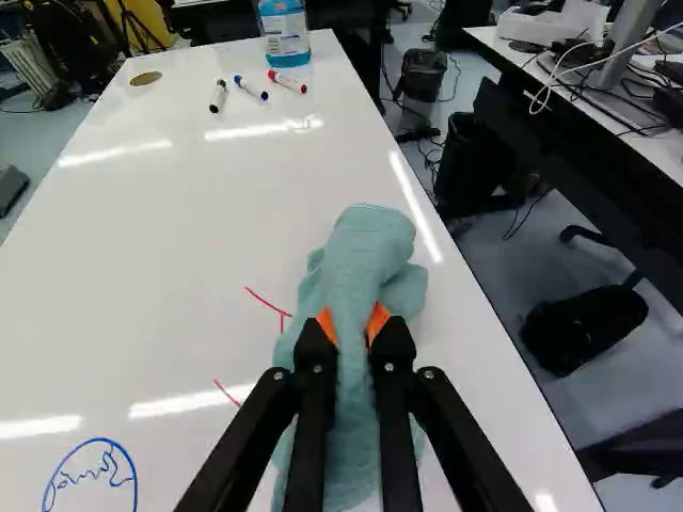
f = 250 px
Looking through the camera, the glossy counter at x=193, y=245 is about 320 mm away.
Comparing the spot at pixel x=372, y=288 with the spot at pixel x=428, y=37, the nearer to the camera is the spot at pixel x=372, y=288.
Along the camera's viewing axis, the spot at pixel x=110, y=213 is 355 mm out.
Taking depth into account, the glossy counter at x=193, y=245 and the spot at pixel x=498, y=44 are 896 mm apart.
From where the picture was taken, the spot at pixel x=77, y=344 is about 253 mm away.
Weighing the spot at pixel x=241, y=393 against the spot at pixel x=498, y=44 for camera distance, the nearer is the spot at pixel x=241, y=393.
